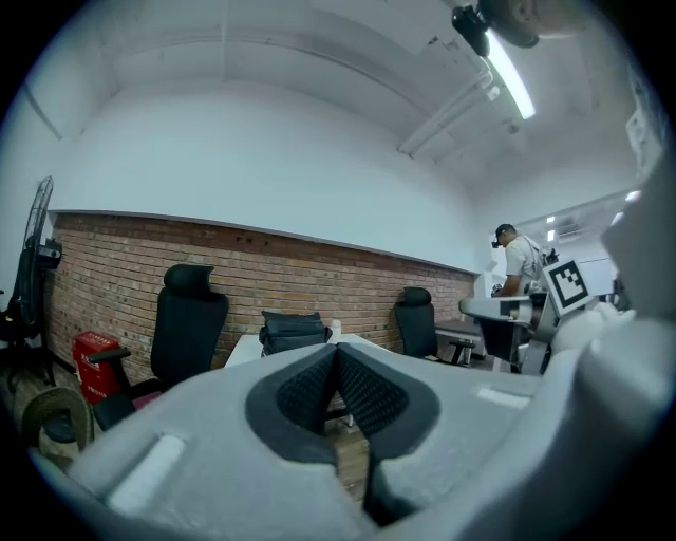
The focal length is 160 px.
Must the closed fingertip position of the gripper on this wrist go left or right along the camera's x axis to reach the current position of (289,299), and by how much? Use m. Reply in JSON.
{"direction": "left", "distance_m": 0.331}

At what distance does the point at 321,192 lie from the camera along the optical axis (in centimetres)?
108.9

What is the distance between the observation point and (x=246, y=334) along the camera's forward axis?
0.898m

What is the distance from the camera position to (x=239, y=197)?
85.3 centimetres

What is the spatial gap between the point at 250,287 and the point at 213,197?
0.621 meters

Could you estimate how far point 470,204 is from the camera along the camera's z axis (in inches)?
90.72

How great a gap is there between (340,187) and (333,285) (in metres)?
0.763

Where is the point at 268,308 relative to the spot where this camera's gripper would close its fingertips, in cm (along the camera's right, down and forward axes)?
(-45.8, 20.6, 86.8)

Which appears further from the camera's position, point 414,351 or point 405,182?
point 405,182

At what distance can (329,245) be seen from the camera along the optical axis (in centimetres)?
120.8

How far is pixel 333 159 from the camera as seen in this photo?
117.5cm

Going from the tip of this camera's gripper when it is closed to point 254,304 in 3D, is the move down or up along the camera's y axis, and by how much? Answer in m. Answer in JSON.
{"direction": "down", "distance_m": 0.182}

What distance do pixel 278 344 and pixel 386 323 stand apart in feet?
3.267

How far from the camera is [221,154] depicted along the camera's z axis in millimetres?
811

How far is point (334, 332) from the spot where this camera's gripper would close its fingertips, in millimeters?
920

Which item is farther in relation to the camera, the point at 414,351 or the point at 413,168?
the point at 413,168

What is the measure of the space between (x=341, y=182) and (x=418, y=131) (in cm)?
121.6

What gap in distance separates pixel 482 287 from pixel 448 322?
1.207m

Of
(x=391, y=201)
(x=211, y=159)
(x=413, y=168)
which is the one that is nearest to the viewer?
(x=211, y=159)

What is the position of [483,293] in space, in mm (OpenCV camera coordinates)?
(2307, 396, 2001)

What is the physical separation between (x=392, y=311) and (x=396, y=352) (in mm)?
404

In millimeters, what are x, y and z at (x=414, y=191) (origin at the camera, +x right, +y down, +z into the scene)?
(847, -846, 1563)

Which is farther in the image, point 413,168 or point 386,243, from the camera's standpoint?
point 413,168

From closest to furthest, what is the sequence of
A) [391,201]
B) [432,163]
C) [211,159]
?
[211,159]
[391,201]
[432,163]

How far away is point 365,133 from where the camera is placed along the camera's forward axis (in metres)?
1.400

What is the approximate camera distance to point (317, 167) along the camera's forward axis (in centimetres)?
110.2

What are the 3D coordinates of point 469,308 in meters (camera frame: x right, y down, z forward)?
(0.193, 0.058, 0.191)
